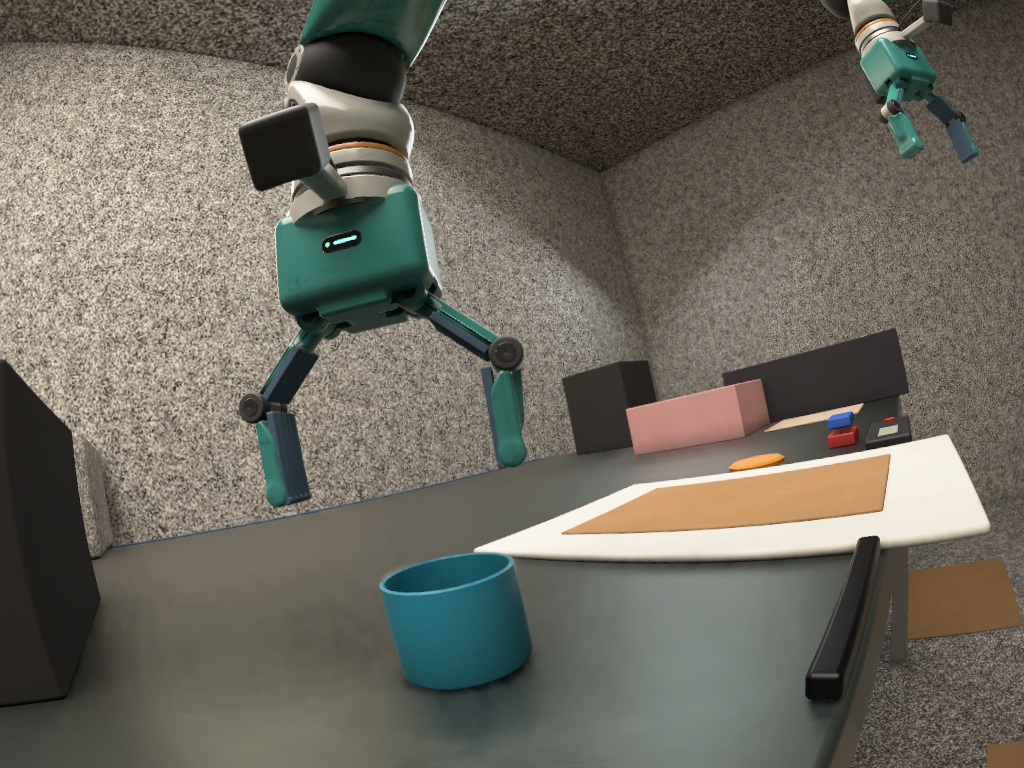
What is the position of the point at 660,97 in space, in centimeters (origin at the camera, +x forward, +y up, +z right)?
(235.7, 163.5, 84.7)

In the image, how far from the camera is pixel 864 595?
0.15m

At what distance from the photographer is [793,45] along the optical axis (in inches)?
73.30

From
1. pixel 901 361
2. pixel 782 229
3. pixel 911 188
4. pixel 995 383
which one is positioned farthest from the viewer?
pixel 782 229

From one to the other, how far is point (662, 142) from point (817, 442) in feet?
9.20

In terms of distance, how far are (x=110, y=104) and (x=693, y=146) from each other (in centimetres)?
305.3

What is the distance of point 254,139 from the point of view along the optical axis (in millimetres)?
122

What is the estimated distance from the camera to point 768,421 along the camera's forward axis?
3.698 ft

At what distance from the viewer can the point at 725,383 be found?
1.25 metres

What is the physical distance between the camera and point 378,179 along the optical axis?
0.20 meters

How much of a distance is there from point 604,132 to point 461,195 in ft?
3.75

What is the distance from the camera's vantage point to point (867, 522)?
239 millimetres

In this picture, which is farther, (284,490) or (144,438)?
(144,438)

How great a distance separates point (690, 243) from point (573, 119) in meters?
1.03

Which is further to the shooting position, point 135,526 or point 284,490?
point 135,526

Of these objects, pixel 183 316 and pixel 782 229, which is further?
pixel 782 229

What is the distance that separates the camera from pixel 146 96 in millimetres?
1197

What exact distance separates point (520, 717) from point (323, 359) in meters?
1.56

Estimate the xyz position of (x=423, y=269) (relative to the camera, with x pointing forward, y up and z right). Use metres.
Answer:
(0.200, 0.049, -0.038)

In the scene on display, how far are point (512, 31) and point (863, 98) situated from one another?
6.368 feet

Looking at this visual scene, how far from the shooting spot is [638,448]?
3.888 ft

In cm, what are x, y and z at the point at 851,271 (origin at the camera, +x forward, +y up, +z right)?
(209.5, 59.6, 179.8)

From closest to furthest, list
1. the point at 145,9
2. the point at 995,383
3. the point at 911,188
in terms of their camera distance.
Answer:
the point at 145,9, the point at 995,383, the point at 911,188
